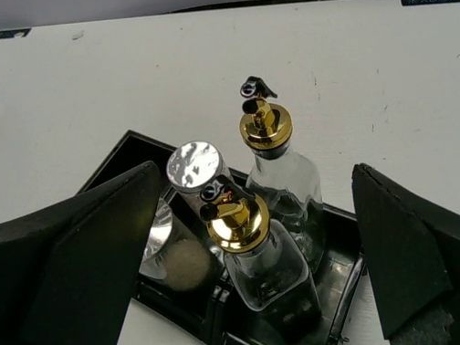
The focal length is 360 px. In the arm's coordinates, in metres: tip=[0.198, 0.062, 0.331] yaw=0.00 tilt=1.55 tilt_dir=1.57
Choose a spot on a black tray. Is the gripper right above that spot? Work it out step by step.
Black tray: pixel (208, 312)
Where the gripper would land: (296, 270)
Offset right in the image ≈ -0.107 m
Offset up in the image ≈ -0.001 m
Image right, in the arm's axes = (cos(yaw), sin(yaw)) = (cos(0.00), sin(0.00)) = (1.000, 0.000)
Image up, in the arm's axes = (-sin(yaw), cos(yaw)) = (0.000, 1.000)
Move = offset right × image right + offset up × image up = -0.107 × (1.000, 0.000) + (-0.001) × (0.000, 1.000) = (-0.107, -0.001) m
Goal = tip + move = (0.198, 0.062) + (-0.107, -0.001) = (0.091, 0.061) m
Distance to move = √((-0.107)² + (-0.001)²) = 0.107 m
Lined up (within 0.02 m)? 0.107 ≥ 0.02, so no
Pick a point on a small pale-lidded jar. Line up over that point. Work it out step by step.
Small pale-lidded jar: pixel (195, 162)
Where the gripper would land: (296, 270)
Offset right in the image ≈ -0.103 m
Offset up in the image ≈ 0.121 m
Image right, in the arm's axes = (cos(yaw), sin(yaw)) = (cos(0.00), sin(0.00)) = (1.000, 0.000)
Image up, in the arm's axes = (-sin(yaw), cos(yaw)) = (0.000, 1.000)
Move = offset right × image right + offset up × image up = -0.103 × (1.000, 0.000) + 0.121 × (0.000, 1.000) = (-0.103, 0.121) m
Goal = tip + move = (0.198, 0.062) + (-0.103, 0.121) = (0.095, 0.183) m
Distance to move = √((-0.103)² + 0.121²) = 0.159 m
Lined up before moving (within 0.02 m)? 0.159 ≥ 0.02, so no
